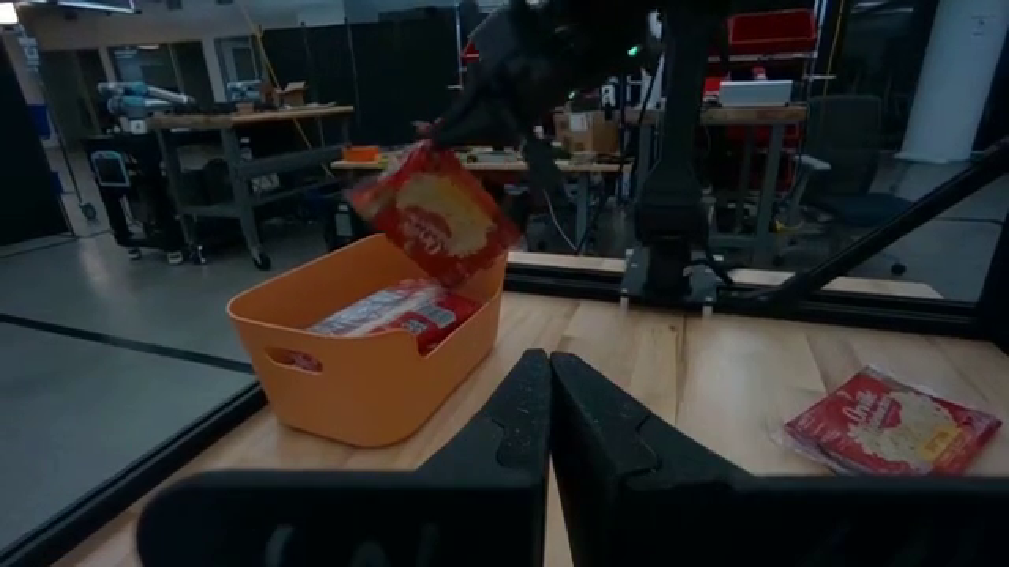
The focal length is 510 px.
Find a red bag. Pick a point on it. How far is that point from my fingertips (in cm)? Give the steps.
Where the fingertips would meet: at (554, 377), depth: about 11.0 cm
Red bag: at (426, 203), depth: about 49.8 cm
Forward = object depth - fingertip depth = 49.8 - 11.0 = 38.8 cm
Right of the fingertips: about -8.9 cm
Down from the fingertips: about -10.1 cm
Distance = sqrt(forward^2 + right^2 + down^2) = sqrt(38.8^2 + (-8.9)^2 + (-10.1)^2) = 41.1 cm
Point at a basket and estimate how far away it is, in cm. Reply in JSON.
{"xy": [363, 402], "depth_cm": 42.6}
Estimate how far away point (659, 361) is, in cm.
59.1
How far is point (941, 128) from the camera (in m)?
4.43
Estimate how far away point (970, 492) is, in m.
0.04
